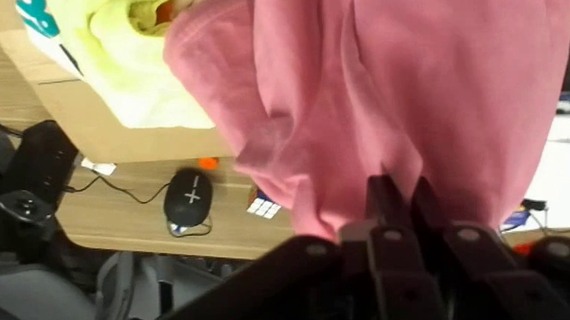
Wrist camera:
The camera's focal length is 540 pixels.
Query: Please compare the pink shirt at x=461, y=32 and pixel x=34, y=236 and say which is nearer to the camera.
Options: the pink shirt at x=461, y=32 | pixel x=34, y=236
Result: the pink shirt at x=461, y=32
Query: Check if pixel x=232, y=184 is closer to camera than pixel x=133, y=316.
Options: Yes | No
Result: Yes
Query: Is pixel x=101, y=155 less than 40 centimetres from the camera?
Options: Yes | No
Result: No
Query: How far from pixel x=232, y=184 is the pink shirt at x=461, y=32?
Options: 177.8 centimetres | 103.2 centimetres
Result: 103.2 centimetres
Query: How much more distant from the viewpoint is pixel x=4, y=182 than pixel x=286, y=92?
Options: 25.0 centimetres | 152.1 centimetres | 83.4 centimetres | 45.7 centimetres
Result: 83.4 centimetres
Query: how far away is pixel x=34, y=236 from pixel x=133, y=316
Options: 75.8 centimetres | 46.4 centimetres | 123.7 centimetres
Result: 123.7 centimetres
